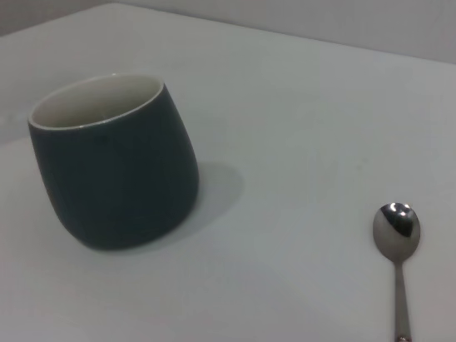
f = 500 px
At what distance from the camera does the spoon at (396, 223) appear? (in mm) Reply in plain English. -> I'd estimate 274 mm.
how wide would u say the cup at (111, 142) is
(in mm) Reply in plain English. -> Looks like 89 mm.
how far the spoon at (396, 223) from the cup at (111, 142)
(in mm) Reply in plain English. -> 161 mm or so.
